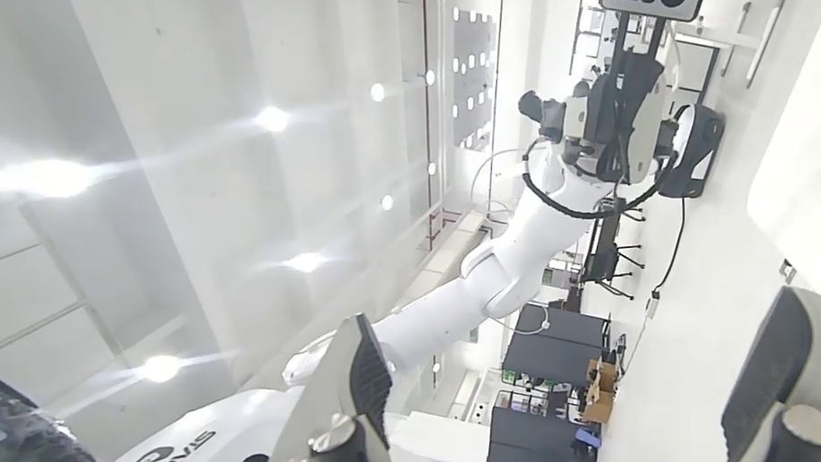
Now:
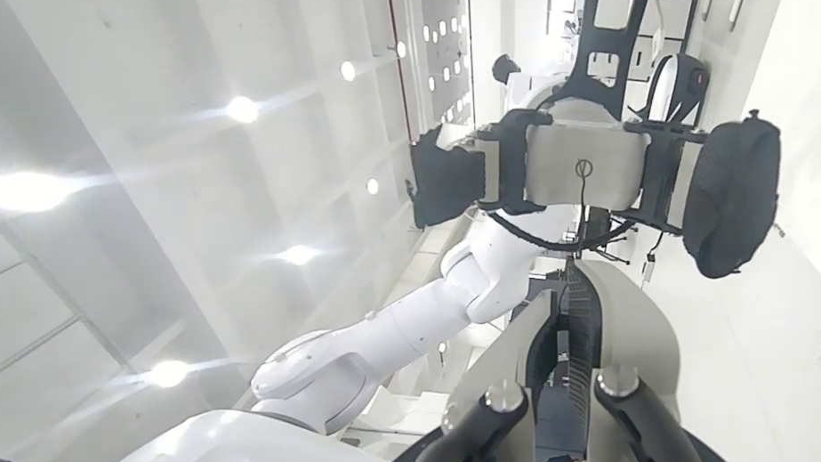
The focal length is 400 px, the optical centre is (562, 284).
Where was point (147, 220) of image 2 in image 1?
[165, 214]
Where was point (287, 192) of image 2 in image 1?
[304, 200]
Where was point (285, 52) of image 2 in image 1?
[320, 71]
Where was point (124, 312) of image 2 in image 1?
[128, 302]
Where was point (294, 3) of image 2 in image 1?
[336, 27]
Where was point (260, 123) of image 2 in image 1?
[288, 133]
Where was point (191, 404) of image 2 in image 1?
[177, 400]
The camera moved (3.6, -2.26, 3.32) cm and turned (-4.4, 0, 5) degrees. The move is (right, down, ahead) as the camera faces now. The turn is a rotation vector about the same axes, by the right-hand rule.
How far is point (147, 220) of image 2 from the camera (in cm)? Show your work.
Match in image 1: (165, 214)
Lens distortion: small
Corrected for the turn = (165, 214) rotated by (4.4, 0, -5) degrees = (154, 218)
Parallax in x = 154 - 147 = 7 px, too small to triangulate
Depth ≈ 351.8 cm
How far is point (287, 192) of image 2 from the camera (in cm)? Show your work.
Match in image 1: (304, 200)
Lens distortion: small
Corrected for the turn = (304, 200) rotated by (4.4, 0, -5) degrees = (292, 191)
Parallax in x = 292 - 287 = 5 px, too small to triangulate
Depth ≈ 477.6 cm
